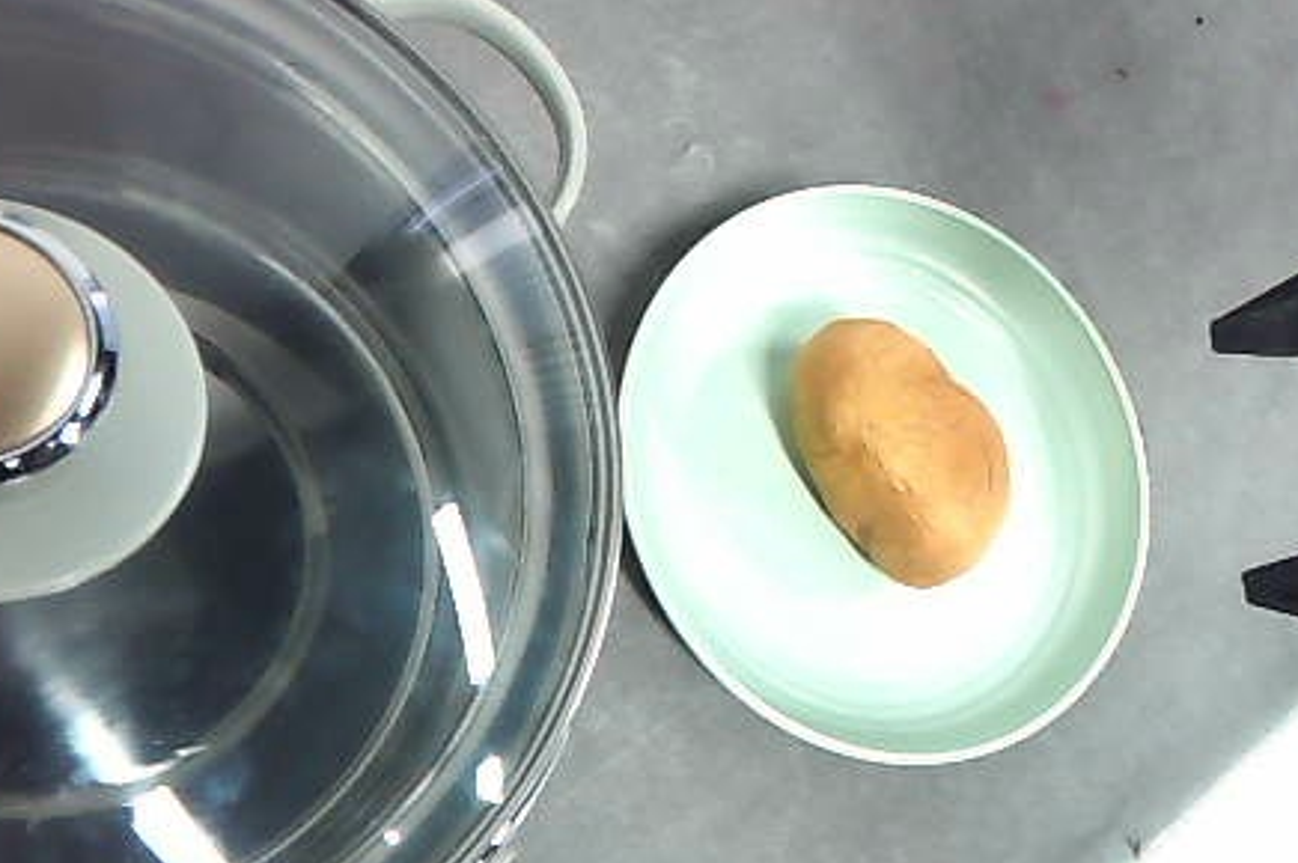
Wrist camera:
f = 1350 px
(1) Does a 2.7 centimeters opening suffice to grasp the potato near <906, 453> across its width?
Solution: no
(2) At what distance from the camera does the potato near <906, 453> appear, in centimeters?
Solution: roughly 43.7 centimeters
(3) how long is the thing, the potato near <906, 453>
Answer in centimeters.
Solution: roughly 9.0 centimeters
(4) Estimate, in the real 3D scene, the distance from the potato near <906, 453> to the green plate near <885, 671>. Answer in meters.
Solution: roughly 0.082 meters
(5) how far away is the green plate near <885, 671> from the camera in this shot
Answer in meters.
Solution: roughly 0.476 meters
